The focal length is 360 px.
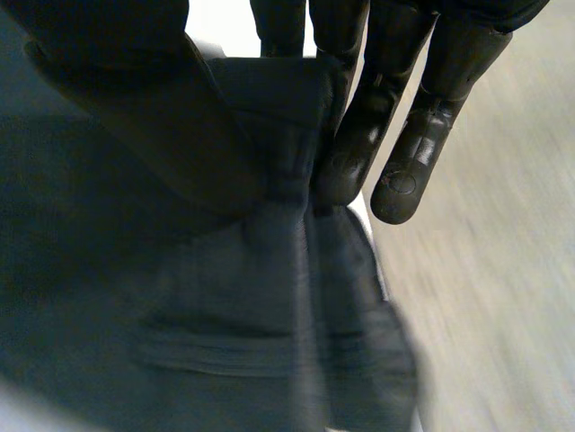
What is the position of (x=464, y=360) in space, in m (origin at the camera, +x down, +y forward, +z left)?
(0.238, 0.568, -0.291)

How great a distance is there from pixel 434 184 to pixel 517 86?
0.205 m

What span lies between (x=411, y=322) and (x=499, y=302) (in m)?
0.144

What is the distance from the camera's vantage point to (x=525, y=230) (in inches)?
21.50

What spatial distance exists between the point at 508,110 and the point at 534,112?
0.123ft

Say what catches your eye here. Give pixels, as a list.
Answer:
- shorts (225, 316)

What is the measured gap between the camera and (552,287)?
516 millimetres

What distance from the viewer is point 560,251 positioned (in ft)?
1.696

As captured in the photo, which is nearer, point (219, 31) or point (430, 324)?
point (219, 31)

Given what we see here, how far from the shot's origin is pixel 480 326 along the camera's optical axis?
56.3cm

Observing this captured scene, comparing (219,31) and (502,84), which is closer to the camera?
(219,31)

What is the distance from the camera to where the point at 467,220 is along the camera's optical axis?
597mm

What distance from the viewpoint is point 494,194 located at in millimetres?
578

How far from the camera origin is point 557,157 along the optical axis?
0.536m

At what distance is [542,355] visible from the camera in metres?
0.512

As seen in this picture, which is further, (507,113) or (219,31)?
(507,113)

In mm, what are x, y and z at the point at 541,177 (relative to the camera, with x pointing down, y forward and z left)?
(-55, 545, -399)

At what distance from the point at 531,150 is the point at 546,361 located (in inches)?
12.50
